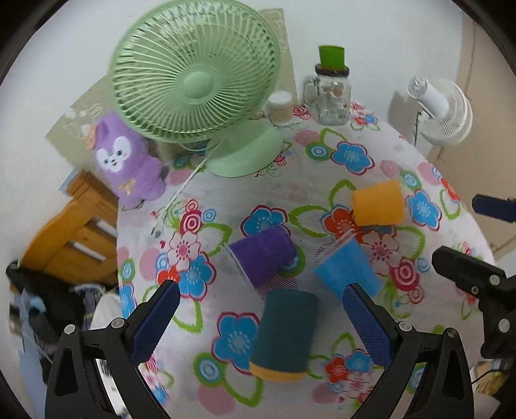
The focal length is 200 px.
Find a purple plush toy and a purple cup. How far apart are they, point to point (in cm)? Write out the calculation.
Purple plush toy: pixel (133, 172), depth ~ 33.1 cm
Purple cup: pixel (262, 253), depth ~ 23.2 cm
Difference across the image ~ 29.4 cm
Depth difference = 33.1 - 23.2 = 9.9 cm
Total distance = sqrt(difference across the image**2 + depth difference**2) = sqrt(29.4**2 + 9.9**2) = 31.0 cm
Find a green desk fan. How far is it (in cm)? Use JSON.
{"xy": [194, 69], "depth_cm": 15.1}
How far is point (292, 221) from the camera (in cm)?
30.7
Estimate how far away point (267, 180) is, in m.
0.36
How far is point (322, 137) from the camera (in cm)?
38.2
